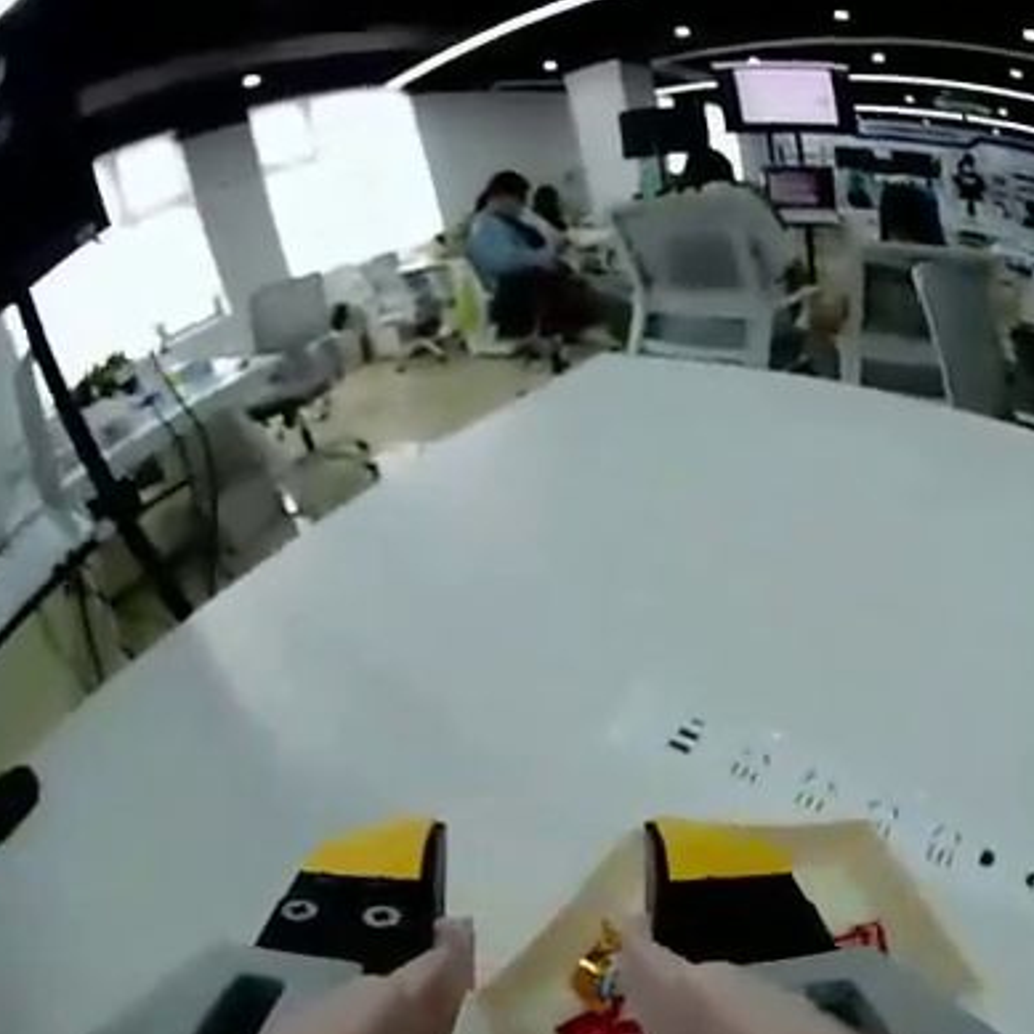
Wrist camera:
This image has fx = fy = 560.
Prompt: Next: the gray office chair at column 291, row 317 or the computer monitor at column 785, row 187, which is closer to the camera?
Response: the computer monitor

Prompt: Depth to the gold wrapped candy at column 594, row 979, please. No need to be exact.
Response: ~202 millimetres

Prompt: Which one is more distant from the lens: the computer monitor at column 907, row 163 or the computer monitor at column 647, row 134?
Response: the computer monitor at column 907, row 163

